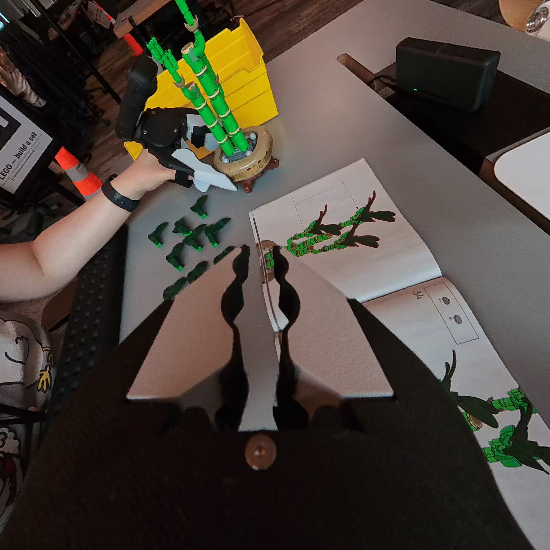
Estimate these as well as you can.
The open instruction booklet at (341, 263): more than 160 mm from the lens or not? Yep
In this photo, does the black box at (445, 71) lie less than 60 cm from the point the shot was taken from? Yep
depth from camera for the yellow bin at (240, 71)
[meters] About 0.405 m.
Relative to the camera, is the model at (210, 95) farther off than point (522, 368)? Yep
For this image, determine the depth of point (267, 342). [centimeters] Maybe 28.9 cm.
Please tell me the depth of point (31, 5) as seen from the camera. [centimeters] The depth is 449.9 cm.
